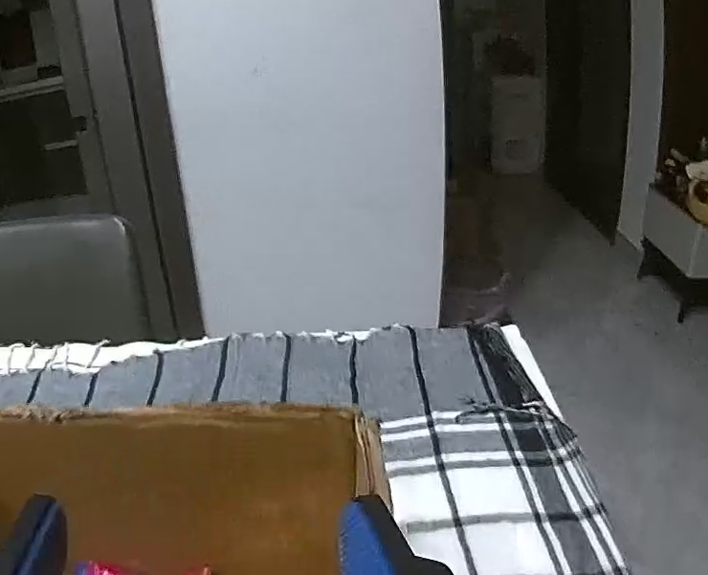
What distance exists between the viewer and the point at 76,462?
0.819 feet

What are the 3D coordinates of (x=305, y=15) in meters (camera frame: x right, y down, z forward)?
(-0.072, -0.560, 1.128)

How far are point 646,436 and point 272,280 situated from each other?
43.80 inches

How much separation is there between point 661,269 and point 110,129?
2106 millimetres

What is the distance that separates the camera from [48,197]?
10.168 ft

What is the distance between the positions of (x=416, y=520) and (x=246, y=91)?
1.030 meters

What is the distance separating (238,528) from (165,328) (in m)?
1.257

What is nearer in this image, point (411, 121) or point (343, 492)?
point (343, 492)

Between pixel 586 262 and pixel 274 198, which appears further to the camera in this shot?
pixel 586 262

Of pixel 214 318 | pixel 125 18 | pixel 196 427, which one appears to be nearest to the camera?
pixel 196 427

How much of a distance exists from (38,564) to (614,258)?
8.823 ft

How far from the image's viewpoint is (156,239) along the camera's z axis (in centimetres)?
137.4

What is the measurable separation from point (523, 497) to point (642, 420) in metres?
1.375

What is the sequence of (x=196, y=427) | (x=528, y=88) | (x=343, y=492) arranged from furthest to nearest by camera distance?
(x=528, y=88), (x=343, y=492), (x=196, y=427)

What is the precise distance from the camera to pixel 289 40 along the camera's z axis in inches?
45.21

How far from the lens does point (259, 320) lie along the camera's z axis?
4.796 feet

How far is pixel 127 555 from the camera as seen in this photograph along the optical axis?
0.930ft

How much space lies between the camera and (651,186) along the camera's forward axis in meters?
2.135

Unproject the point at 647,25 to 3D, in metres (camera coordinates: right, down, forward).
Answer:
(1.250, -1.057, 2.024)

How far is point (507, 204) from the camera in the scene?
9.827 feet

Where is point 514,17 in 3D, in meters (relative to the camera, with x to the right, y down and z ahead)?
(1.004, -1.548, 3.105)

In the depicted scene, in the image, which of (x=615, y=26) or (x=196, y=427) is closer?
(x=196, y=427)

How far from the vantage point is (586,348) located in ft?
6.070
